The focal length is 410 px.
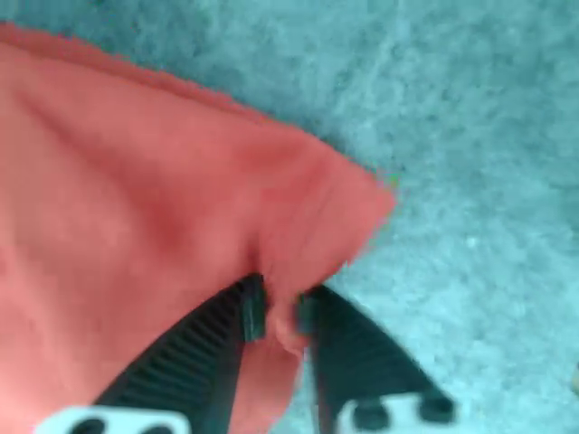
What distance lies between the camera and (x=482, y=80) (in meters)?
0.102

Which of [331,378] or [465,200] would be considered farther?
[465,200]

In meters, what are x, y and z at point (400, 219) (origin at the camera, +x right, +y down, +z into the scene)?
(0.032, 0.000, 0.117)

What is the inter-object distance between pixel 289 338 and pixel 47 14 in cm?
10.9

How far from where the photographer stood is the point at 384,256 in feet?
0.399

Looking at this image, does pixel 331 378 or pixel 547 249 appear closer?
pixel 331 378

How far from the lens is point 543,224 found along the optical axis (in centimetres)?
11.7

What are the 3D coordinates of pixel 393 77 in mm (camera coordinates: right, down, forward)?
(26, -35, 102)

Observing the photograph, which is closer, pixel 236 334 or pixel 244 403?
pixel 236 334

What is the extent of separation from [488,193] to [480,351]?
0.183ft

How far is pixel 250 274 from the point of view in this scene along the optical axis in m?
0.126

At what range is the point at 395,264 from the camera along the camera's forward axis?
0.123m

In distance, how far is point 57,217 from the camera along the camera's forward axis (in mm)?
112

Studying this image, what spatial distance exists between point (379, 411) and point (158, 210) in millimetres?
76

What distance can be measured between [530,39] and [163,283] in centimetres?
11.9

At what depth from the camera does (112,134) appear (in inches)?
4.10

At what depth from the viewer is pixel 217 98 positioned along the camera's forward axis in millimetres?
104
